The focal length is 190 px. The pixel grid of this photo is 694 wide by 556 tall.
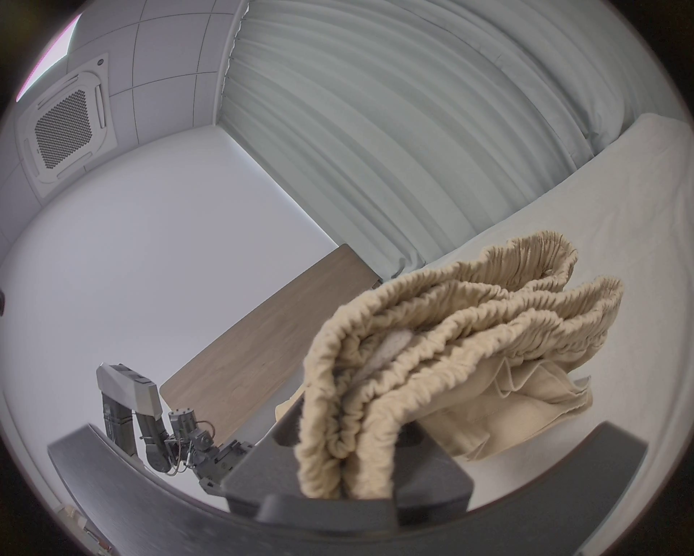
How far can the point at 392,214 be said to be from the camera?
43.61 inches

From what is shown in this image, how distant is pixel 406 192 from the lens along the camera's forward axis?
38.55 inches

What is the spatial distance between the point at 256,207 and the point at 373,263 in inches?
38.72

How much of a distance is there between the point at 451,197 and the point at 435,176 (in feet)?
0.454

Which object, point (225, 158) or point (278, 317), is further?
point (225, 158)

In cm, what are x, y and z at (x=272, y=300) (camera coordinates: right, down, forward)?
(-42.2, 12.6, 103.3)

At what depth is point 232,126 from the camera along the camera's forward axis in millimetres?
1367

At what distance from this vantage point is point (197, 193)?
1.123 metres

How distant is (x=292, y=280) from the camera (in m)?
1.144

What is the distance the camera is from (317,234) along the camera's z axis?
146.1 cm

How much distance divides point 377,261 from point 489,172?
0.876m

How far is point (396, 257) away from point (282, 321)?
82.8 cm

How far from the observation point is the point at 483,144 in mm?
602

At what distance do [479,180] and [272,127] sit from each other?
1.476 m

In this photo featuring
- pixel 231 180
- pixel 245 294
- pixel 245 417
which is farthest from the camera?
pixel 231 180

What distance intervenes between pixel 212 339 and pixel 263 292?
1.311 feet

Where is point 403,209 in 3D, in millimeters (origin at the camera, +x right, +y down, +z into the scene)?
(347, -417, 1068)

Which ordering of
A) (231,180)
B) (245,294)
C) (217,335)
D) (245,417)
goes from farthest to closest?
(231,180) > (245,294) > (217,335) > (245,417)

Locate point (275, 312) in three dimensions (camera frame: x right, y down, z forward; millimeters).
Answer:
(-396, 189, 1012)

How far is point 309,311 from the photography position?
3.595 ft

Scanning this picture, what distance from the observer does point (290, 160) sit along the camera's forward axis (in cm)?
126.3

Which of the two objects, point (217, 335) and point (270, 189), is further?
point (270, 189)
